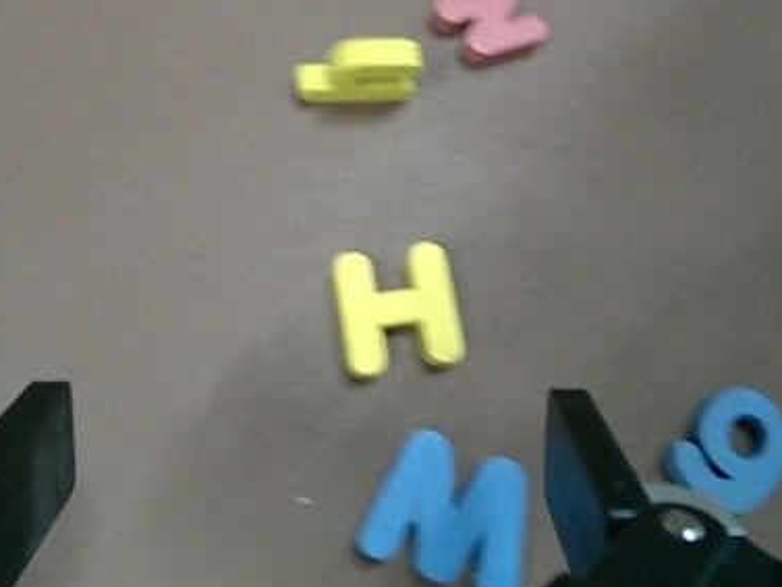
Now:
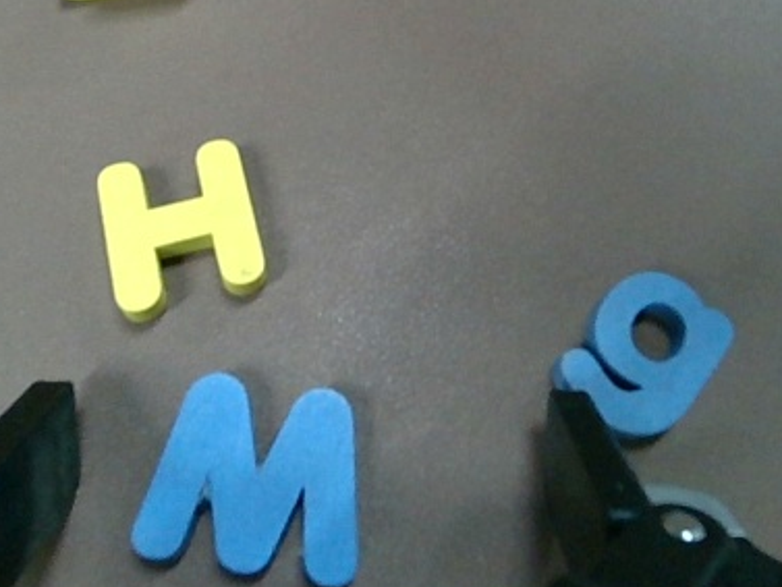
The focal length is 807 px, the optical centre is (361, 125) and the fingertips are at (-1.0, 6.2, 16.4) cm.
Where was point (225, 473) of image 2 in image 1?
[429, 505]
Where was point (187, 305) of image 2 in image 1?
[399, 371]
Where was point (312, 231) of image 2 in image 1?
[495, 322]
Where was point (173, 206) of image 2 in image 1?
[393, 293]
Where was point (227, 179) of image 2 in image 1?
[434, 276]
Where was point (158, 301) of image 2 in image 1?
[381, 367]
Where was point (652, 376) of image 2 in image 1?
[741, 470]
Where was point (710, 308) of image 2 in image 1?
out of view
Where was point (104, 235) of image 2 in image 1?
[340, 308]
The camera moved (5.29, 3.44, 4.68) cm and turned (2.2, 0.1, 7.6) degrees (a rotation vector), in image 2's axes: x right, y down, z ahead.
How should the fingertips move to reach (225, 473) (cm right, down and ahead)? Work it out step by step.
In image 1: (429, 505)
Lens distortion: small
Without the rotation = (429, 505) rotated by (-2.2, -0.1, -7.6) degrees = (482, 531)
Disparity in x = 482 - 225 = 257 px
Pixels from centre = 482 - 361 = 121 px
Depth = (focal length * move right - pixels from centre * move ahead) / disparity = (807 * 5.29 - 121 * 4.68) / 257 = (4269.03 - 566.28) / 257 = 3702.75 / 257 = 14.4 cm
Right of the camera = (x - centre x) * depth / focal length = (225 - 361) * 14.4 / 807 = -2.4 cm
Down from the camera = (y - centre y) * depth / focal length = (473 - 125) * 14.4 / 807 = 6.2 cm
From the fingertips = (right, down, depth) - fingertips = (-2.4, 6.2, 14.4) - (-1.0, 6.2, 16.4) = (-1.4, 0.0, -2.0) cm
Between the fingers? yes
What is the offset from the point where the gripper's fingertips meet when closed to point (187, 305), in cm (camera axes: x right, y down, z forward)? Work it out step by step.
In image 1: (399, 371)
Lens distortion: small
Without the rotation = (399, 371) rotated by (-2.2, -0.1, -7.6) degrees = (433, 398)
Disparity in x = 433 - 187 = 246 px
Pixels from centre = 433 - 361 = 72 px
Depth = (focal length * move right - pixels from centre * move ahead) / disparity = (807 * 5.29 - 72 * 4.68) / 246 = (4269.03 - 336.96) / 246 = 3932.07 / 246 = 16.0 cm
Right of the camera = (x - centre x) * depth / focal length = (187 - 361) * 16.0 / 807 = -3.4 cm
Down from the camera = (y - centre y) * depth / focal length = (305 - 125) * 16.0 / 807 = 3.6 cm
From the fingertips = (right, down, depth) - fingertips = (-3.4, 3.6, 16.0) - (-1.0, 6.2, 16.4) = (-2.4, -2.6, -0.4) cm
Between the fingers? no
